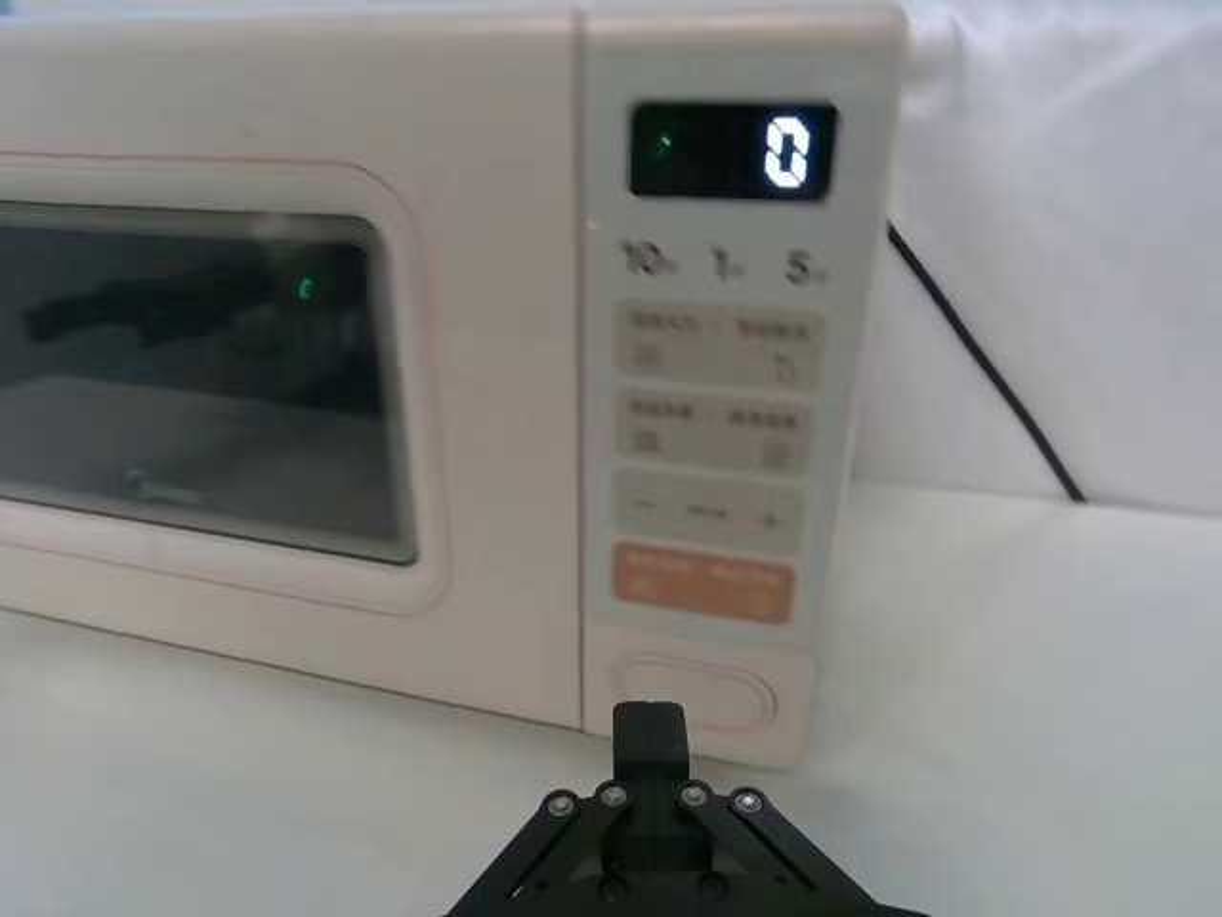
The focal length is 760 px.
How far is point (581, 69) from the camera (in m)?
0.19
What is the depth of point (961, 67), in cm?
40.9
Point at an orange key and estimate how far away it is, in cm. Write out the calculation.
Location: (701, 583)
Edges: (613, 570), (792, 596)
Size in pixels = sqrt((792 - 613)^2 + (596 - 570)^2) = 181 px
Physical size: about 5.8 cm
Depth = focal length * physical size / size in pixels = 760 * 5.8 / 181 = 24.4 cm
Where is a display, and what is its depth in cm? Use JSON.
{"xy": [736, 155], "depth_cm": 18.8}
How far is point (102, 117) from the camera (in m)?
0.23
